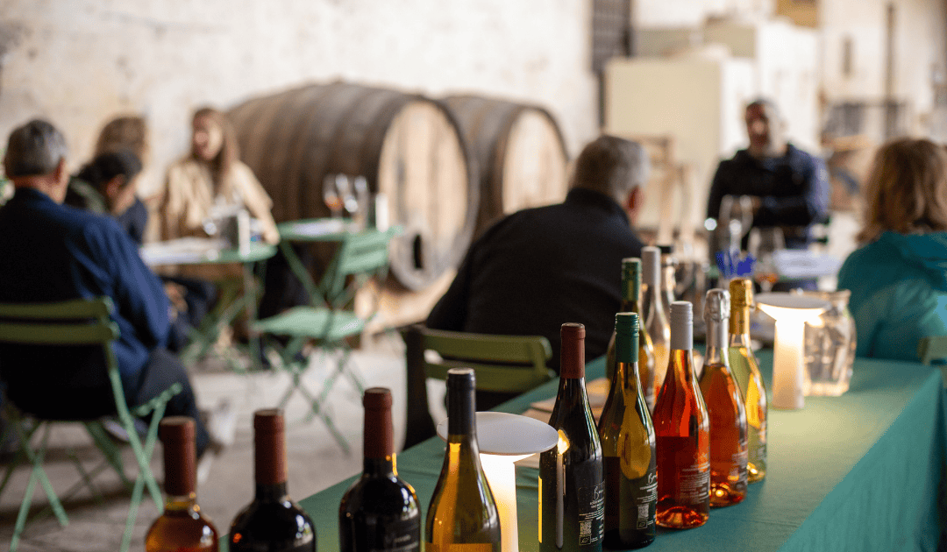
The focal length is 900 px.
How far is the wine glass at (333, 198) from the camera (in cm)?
446.5
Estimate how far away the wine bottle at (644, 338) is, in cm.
152.6
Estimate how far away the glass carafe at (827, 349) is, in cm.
174.2
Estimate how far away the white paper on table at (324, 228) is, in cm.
439.1
